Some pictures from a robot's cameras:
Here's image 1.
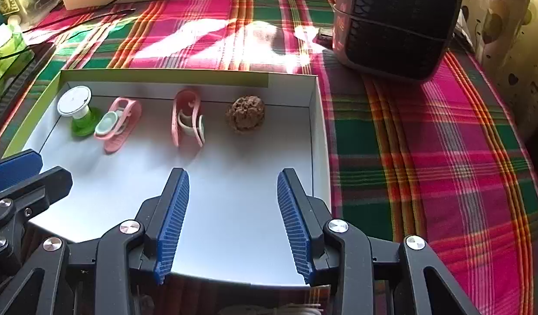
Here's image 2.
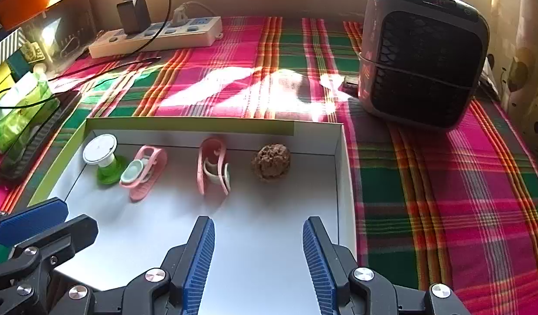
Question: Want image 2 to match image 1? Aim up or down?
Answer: down

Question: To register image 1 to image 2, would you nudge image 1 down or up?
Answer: down

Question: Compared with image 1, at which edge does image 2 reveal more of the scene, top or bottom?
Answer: top

